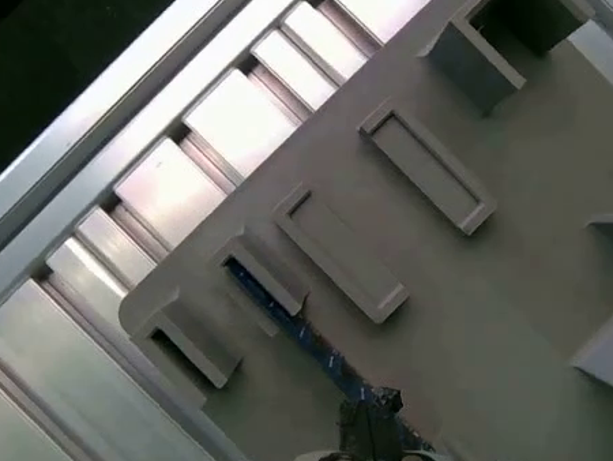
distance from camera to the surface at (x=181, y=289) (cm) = 21.5
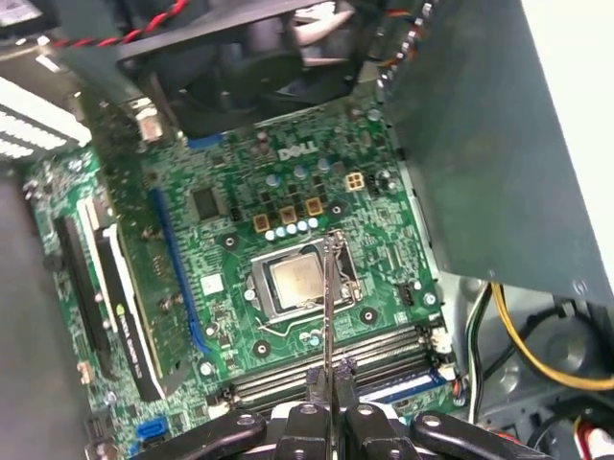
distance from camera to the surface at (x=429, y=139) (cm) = 22.2
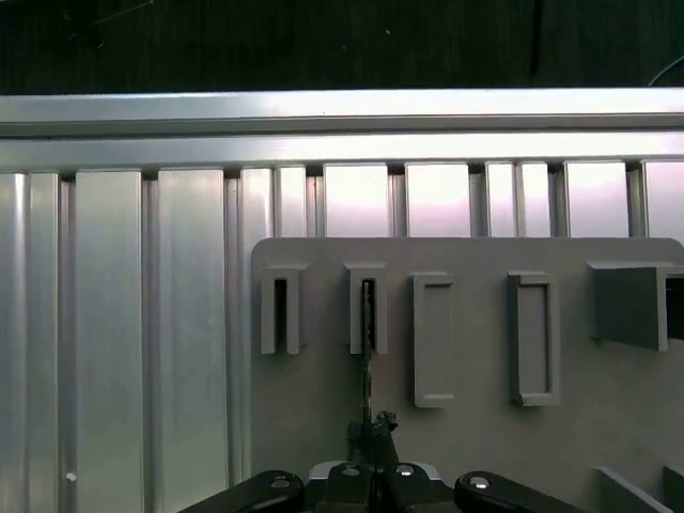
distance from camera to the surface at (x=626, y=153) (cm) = 20.9
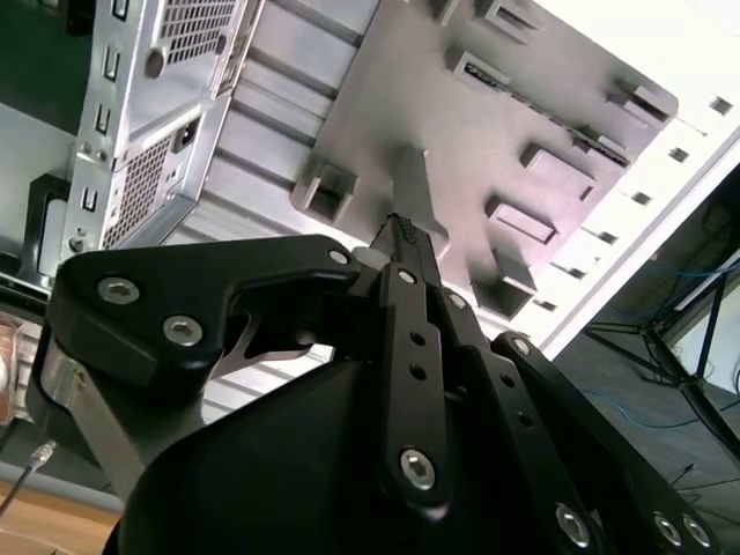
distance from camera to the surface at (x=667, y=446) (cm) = 178.8
